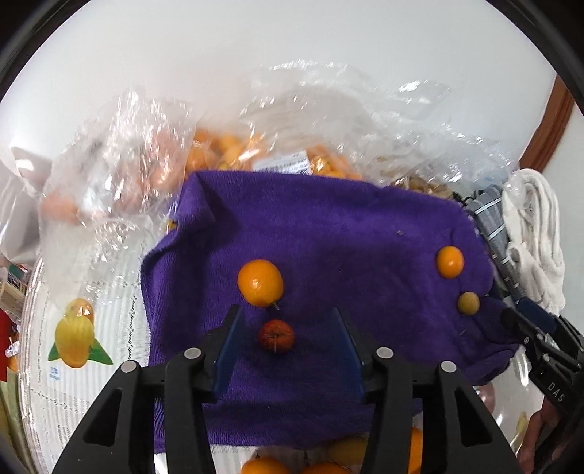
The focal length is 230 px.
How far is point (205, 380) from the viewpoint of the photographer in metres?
0.064

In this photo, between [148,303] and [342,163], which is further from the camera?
[342,163]

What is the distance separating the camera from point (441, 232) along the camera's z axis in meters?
0.238

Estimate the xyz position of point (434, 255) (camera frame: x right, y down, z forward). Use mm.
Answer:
(166, 2, 217)

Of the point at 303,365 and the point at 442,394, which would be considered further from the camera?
the point at 303,365

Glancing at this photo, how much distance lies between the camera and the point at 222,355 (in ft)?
0.246

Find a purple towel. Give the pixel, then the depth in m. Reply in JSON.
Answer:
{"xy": [365, 233], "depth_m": 0.218}

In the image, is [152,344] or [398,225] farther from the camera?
[398,225]

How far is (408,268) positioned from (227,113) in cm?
25.5

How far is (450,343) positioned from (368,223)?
0.500 feet

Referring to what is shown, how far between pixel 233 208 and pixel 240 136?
0.230ft

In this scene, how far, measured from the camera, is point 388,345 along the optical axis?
15.6cm

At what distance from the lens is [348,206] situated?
0.726 ft

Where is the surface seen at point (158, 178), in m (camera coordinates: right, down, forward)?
(-0.118, -0.068, 0.171)

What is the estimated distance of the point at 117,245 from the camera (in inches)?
6.74

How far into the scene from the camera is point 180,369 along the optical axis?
0.064 metres

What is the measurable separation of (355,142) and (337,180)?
0.200 ft

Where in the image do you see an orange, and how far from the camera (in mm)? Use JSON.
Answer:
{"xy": [260, 282], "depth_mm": 145}

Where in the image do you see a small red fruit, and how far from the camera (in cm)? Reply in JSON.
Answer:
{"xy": [276, 336], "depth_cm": 13.5}

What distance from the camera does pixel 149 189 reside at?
0.170 m
